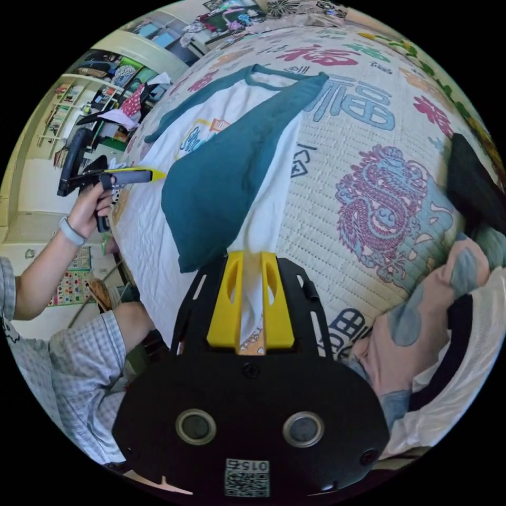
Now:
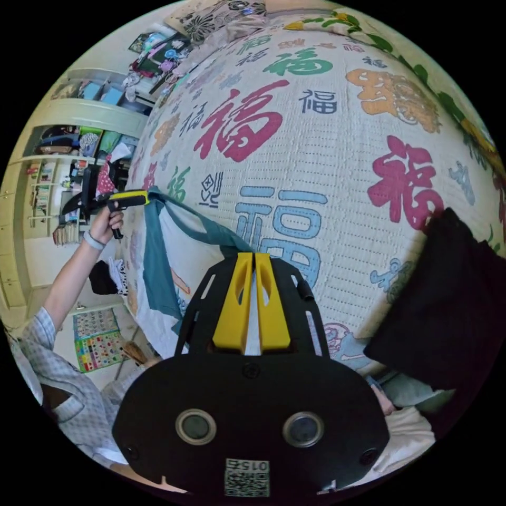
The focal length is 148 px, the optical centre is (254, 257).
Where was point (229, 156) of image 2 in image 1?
[315, 62]
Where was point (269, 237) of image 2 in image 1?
[353, 95]
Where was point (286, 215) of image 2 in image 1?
[366, 91]
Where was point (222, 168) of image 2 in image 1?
[309, 65]
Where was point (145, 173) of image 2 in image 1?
[197, 79]
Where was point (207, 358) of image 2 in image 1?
on the gripper
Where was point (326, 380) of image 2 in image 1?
on the gripper
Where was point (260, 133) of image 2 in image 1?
[343, 62]
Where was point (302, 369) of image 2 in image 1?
on the gripper
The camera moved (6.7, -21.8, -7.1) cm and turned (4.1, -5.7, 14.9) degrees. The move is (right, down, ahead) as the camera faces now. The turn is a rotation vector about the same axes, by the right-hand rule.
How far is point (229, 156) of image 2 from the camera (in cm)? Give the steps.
In image 1: (315, 62)
Lens distortion: too large to triangulate
Depth ≈ 18.8 cm
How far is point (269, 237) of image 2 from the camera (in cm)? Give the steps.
In image 1: (353, 95)
Lens distortion: too large to triangulate
Depth ≈ 17.1 cm
